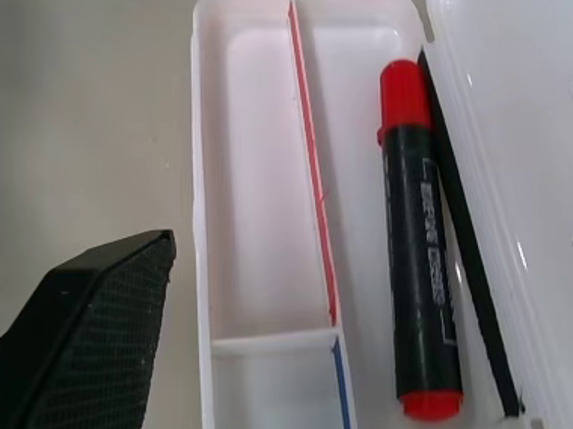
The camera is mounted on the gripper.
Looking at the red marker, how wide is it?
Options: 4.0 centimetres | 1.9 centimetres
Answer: 1.9 centimetres
